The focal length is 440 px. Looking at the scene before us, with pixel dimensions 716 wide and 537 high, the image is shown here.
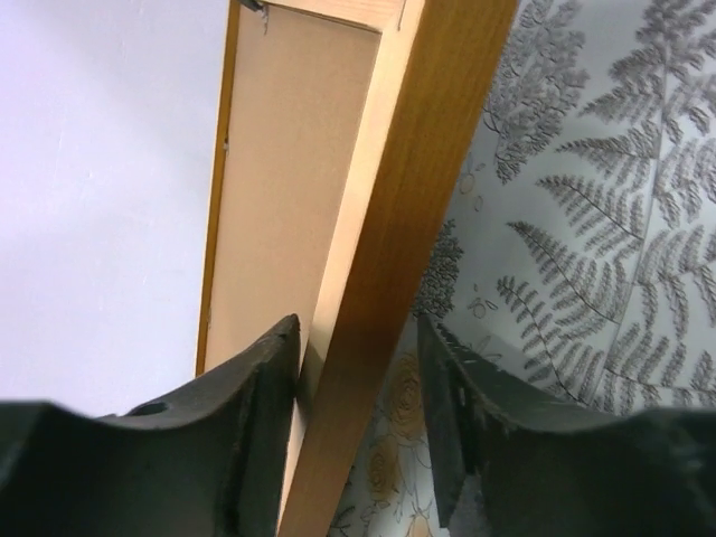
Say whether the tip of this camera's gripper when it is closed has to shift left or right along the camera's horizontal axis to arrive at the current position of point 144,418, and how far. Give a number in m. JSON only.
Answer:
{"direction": "left", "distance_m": 0.031}

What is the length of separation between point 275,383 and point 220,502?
0.040m

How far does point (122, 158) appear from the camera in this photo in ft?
1.970

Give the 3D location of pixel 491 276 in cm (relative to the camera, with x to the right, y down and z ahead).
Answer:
(4.9, 0.3, 17.0)

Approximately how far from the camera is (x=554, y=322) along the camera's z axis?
14.1 centimetres

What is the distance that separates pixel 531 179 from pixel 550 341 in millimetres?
60

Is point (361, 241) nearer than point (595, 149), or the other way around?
point (361, 241)

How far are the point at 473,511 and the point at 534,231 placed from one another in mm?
104

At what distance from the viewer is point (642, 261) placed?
120 mm

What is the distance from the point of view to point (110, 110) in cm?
57.7

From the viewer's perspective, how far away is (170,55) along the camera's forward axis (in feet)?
1.903

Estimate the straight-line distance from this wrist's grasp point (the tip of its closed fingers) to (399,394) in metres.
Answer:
0.074

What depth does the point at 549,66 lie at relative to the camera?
163 millimetres

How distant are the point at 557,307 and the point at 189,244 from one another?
0.624 metres

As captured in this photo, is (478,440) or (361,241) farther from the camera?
(361,241)

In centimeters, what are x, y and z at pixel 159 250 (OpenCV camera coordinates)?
(-30.9, -3.0, 65.6)

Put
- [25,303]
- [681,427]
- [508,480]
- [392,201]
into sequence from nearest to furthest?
[681,427] < [508,480] < [392,201] < [25,303]

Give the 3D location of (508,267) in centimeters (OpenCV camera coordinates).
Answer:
(5.3, -0.1, 16.3)

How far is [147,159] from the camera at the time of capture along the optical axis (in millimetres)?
611

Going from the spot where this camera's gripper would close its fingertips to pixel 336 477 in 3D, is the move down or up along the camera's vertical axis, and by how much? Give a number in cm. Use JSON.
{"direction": "down", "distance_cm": 5.3}

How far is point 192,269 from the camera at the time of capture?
0.682 m

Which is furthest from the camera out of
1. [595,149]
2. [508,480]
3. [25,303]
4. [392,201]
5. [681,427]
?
[25,303]

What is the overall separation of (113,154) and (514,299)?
2.017 ft

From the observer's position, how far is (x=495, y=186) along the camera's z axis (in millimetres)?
178

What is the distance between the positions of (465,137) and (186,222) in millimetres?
627

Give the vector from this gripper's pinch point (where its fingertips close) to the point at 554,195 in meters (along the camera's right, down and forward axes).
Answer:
(0.068, -0.045, 0.002)

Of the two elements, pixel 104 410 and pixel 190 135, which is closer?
pixel 190 135
